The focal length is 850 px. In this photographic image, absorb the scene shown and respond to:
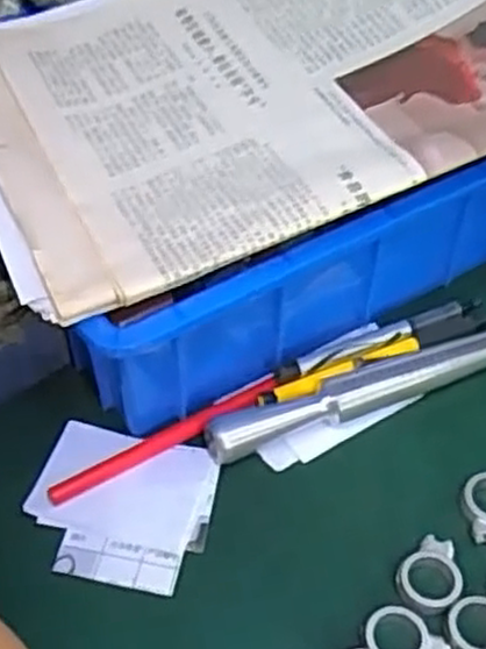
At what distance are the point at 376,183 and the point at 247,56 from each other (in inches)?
4.51

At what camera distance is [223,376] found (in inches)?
16.61

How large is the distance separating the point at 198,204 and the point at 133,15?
149 millimetres

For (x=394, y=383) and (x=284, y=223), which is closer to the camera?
(x=284, y=223)

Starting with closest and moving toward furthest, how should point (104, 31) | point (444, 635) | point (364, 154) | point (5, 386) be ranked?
point (444, 635)
point (364, 154)
point (5, 386)
point (104, 31)

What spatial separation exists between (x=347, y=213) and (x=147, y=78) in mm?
135

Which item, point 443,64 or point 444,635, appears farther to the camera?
point 443,64

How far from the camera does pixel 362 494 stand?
39.0cm

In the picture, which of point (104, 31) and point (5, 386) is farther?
point (104, 31)

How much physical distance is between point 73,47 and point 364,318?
0.21 meters

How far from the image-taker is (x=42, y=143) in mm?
404

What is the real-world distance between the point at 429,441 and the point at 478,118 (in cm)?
14.8

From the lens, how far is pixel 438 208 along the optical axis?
0.41m

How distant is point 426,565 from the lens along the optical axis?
36.1 cm

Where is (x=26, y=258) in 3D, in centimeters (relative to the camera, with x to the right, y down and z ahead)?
(-9.1, -2.7, 35.9)

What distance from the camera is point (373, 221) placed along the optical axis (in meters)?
0.39

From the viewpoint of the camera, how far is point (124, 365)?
0.41m

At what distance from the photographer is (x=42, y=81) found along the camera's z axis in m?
0.44

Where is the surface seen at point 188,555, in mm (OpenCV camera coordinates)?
(-24, 102, 368)

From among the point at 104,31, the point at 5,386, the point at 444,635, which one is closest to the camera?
the point at 444,635

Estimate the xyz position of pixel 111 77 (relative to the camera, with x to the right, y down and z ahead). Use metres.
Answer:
(-0.066, -0.122, 0.436)

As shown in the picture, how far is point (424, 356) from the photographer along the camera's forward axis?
1.385 ft

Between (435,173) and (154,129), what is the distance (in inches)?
5.12
